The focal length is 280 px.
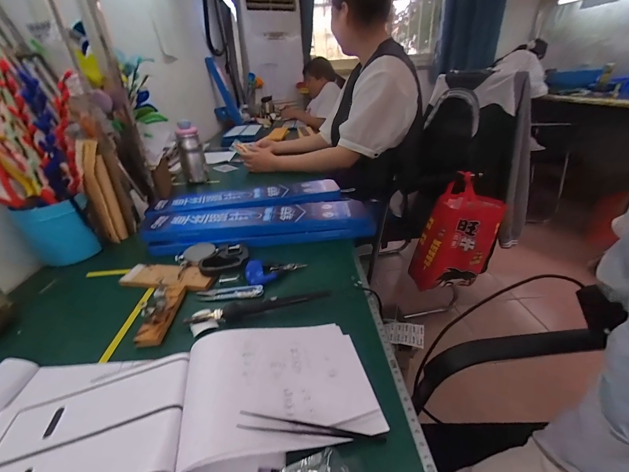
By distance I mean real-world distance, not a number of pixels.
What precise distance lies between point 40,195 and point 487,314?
1.658 meters

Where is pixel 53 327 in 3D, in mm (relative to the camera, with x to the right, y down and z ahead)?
(-399, 139, 428)

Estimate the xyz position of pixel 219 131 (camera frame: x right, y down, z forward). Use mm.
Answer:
(-729, -797, 2141)

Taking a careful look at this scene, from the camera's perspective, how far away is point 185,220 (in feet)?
1.911

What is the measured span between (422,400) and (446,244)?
2.278ft

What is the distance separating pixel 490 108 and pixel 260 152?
82.8cm

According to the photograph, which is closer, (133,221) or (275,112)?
(133,221)

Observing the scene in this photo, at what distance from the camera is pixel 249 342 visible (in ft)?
1.002

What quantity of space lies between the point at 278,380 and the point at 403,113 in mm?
906

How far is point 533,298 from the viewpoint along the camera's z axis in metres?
1.345

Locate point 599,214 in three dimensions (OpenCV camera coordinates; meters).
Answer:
(1.297, -0.097, 1.279)

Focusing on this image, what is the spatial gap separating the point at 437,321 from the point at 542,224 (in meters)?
1.261

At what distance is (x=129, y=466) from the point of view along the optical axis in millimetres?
223

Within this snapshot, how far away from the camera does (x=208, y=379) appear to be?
0.275 m

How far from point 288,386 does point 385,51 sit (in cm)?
94.7

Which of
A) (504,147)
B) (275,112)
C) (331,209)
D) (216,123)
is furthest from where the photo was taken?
(275,112)

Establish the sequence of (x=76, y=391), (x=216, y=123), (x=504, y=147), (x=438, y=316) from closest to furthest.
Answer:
(x=76, y=391) < (x=504, y=147) < (x=438, y=316) < (x=216, y=123)

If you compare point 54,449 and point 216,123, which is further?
point 216,123

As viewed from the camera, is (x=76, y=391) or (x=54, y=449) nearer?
(x=54, y=449)

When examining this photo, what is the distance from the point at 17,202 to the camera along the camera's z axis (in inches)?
18.12

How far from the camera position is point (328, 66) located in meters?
2.183

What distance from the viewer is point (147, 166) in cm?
72.6

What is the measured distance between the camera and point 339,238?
0.569 metres
